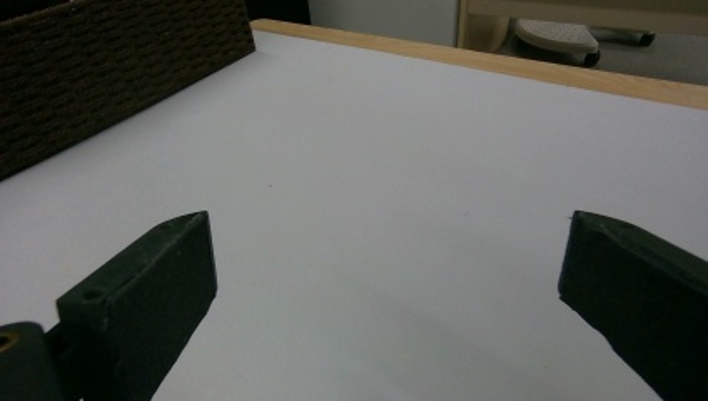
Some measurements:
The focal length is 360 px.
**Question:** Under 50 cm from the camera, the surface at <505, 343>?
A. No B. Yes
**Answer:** B

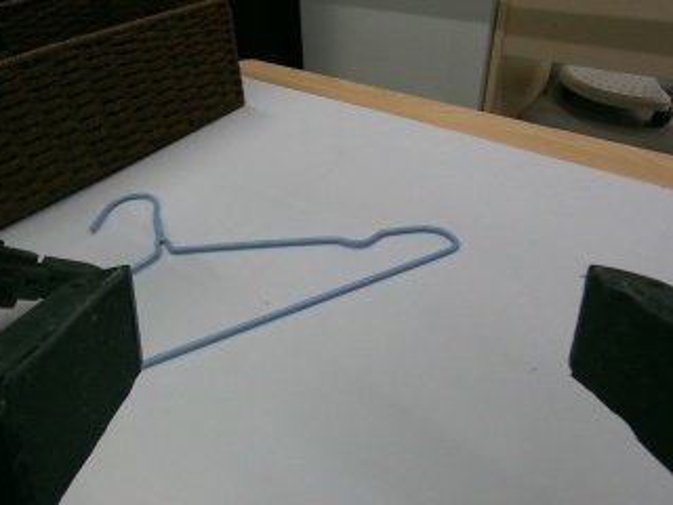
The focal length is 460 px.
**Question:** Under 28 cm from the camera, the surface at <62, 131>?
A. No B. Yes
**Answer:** A

